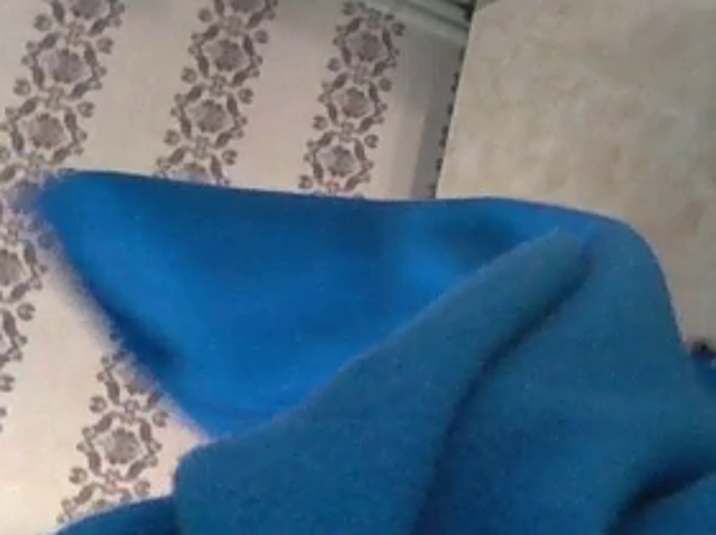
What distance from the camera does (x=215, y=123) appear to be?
89.9 cm

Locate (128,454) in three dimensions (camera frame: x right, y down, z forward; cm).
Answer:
(-19.5, 15.8, 85.1)

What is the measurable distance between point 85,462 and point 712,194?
0.538 metres

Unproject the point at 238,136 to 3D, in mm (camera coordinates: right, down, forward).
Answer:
(-110, -120, 908)

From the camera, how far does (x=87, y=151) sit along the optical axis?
847 millimetres

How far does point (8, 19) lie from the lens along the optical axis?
82.1cm

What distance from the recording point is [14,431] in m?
0.811

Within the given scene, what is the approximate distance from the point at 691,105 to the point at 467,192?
26.9 centimetres

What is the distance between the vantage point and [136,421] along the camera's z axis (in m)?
0.855

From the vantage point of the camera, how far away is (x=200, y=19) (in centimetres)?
89.6

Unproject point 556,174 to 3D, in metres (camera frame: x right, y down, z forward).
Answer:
(0.145, -0.069, 0.741)

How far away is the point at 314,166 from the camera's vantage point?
3.085ft

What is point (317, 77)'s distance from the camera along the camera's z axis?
0.946m

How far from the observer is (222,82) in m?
0.903
